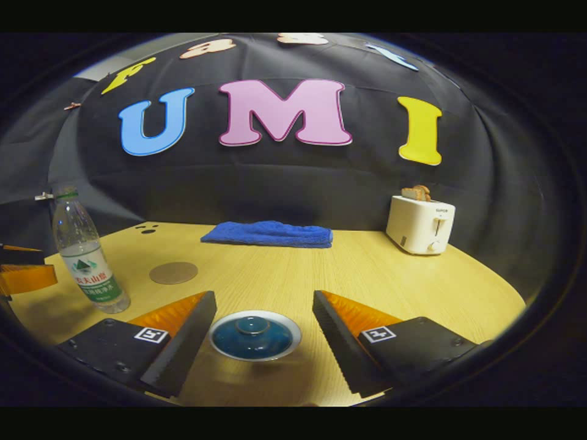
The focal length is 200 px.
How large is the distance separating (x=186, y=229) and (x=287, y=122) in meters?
0.530

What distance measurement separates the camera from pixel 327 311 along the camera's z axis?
11.1 centimetres

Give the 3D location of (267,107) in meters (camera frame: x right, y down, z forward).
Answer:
(-0.065, -0.392, 0.504)

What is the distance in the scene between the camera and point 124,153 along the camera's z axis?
52.5 centimetres

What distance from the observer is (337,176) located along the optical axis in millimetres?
594

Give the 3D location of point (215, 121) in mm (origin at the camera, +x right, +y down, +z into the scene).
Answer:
(-235, -363, 517)

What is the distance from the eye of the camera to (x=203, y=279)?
1.075ft

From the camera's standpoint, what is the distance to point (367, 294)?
0.987 ft

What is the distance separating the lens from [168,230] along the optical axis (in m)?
0.600

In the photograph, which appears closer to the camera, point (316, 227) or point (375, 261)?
point (375, 261)

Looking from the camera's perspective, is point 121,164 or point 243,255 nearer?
point 243,255

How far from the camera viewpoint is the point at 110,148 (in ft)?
1.649

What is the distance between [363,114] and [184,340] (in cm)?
68.1

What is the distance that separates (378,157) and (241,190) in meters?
0.465

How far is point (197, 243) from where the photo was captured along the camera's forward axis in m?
0.496

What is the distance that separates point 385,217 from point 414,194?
0.582 feet
